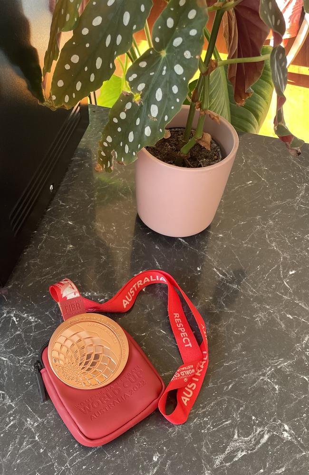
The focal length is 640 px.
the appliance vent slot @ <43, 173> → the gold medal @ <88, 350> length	10.2 inches
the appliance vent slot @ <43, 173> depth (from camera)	33.1 inches
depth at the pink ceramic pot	29.9 inches
